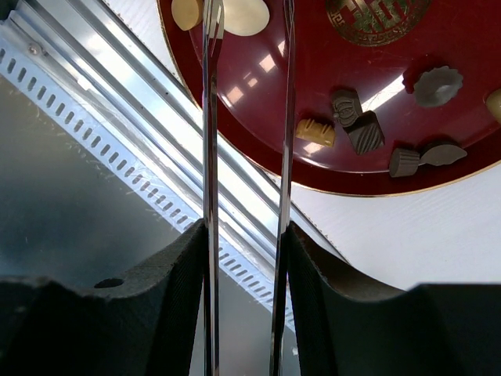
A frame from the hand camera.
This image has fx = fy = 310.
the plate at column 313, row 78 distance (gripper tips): 14.7 centimetres
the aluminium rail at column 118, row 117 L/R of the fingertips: Left
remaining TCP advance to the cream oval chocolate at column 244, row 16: 14.5 centimetres
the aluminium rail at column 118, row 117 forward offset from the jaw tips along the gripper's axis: 15.8 centimetres
